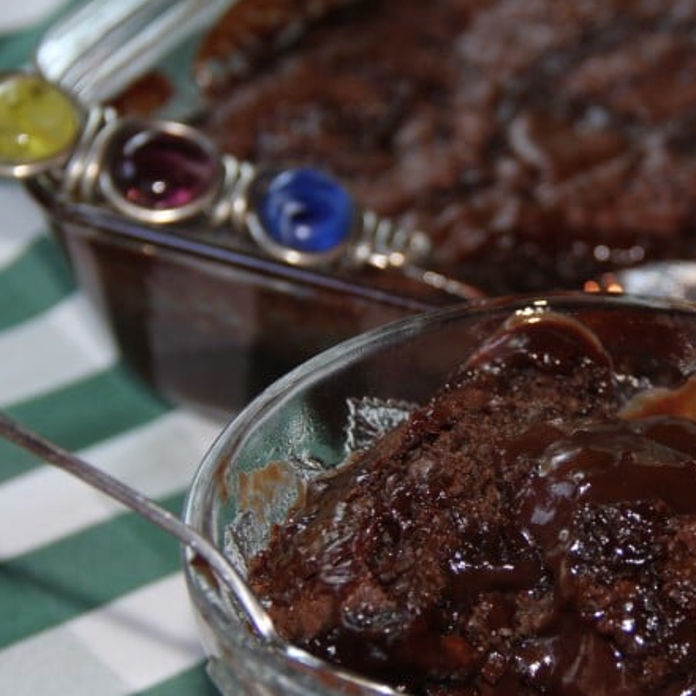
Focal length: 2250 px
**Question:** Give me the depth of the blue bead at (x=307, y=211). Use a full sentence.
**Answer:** The camera sees the blue bead at (x=307, y=211) at a depth of 16.4 inches.

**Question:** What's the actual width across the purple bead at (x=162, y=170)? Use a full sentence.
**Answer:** The true width of the purple bead at (x=162, y=170) is 0.8 inches.

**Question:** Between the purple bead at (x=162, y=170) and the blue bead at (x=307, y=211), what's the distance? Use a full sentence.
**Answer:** The distance separating the purple bead at (x=162, y=170) and the blue bead at (x=307, y=211) is roughly 1.1 inches.

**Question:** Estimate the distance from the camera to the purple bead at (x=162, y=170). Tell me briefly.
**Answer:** The depth of the purple bead at (x=162, y=170) is 16.4 inches.

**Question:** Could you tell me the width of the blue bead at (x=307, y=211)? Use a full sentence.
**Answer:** A grasp on the blue bead at (x=307, y=211) requires a jaw opening of about 0.6 inches.

